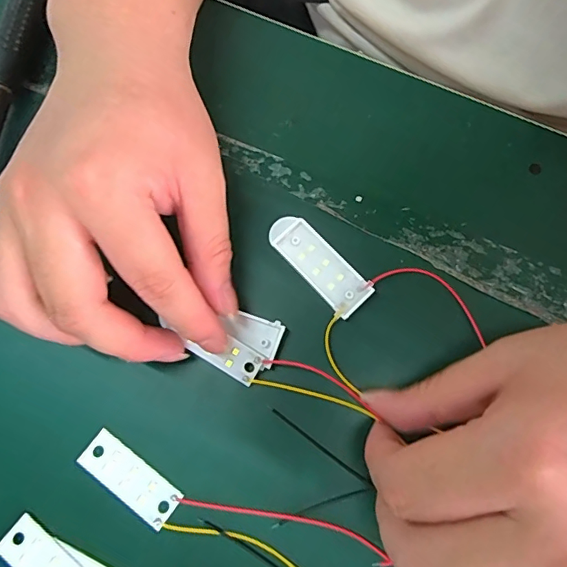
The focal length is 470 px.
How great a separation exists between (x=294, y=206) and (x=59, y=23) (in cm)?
13.1

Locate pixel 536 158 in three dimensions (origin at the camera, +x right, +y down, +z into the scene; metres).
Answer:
(0.133, -0.066, 0.229)

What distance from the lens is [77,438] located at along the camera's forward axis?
223mm

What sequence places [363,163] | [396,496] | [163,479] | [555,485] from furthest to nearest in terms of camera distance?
[363,163] → [163,479] → [396,496] → [555,485]

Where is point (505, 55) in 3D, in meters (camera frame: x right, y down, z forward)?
(0.117, -0.121, 0.227)

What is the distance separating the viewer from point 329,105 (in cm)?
25.1

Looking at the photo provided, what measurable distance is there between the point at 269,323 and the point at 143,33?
13.5cm

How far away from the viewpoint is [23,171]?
174mm

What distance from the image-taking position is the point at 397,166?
23.5 cm

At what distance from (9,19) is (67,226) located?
16.2 centimetres

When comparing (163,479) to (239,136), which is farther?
(239,136)

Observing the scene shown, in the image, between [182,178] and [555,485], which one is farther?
[182,178]

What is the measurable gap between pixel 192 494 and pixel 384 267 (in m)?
0.129

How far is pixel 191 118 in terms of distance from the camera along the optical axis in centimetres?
19.5

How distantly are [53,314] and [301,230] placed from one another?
0.109 m

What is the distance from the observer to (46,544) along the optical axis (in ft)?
0.697

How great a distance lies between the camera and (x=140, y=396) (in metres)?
0.225

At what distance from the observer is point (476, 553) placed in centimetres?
13.2

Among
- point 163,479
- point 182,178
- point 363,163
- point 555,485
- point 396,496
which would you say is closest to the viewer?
point 555,485

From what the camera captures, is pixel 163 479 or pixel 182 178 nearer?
pixel 182 178

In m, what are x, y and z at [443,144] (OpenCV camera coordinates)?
(0.084, -0.074, 0.235)

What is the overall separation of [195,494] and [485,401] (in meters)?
0.126

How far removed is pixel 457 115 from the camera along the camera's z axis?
0.785ft
